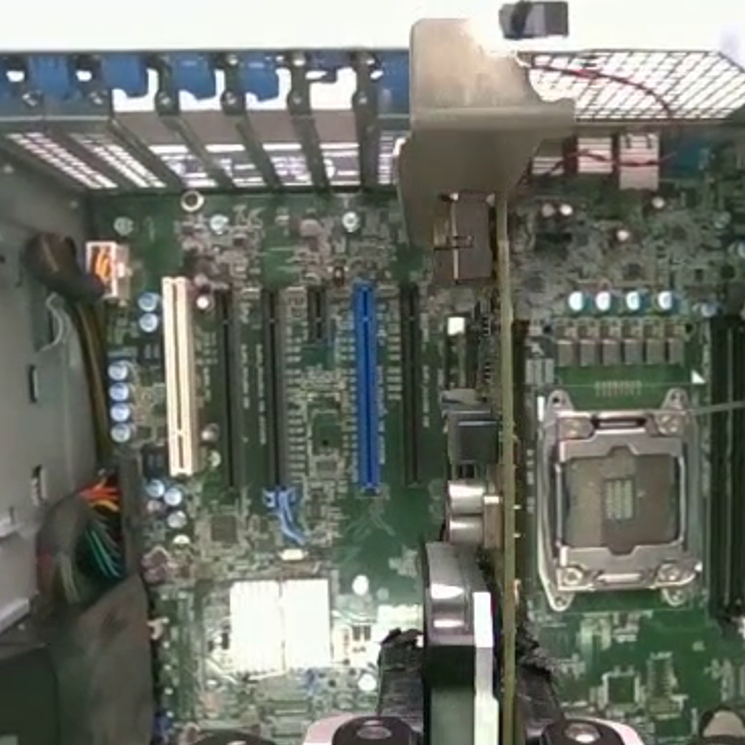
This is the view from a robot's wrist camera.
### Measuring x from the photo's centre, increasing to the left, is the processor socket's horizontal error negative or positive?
negative

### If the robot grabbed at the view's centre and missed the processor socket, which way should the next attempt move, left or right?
right

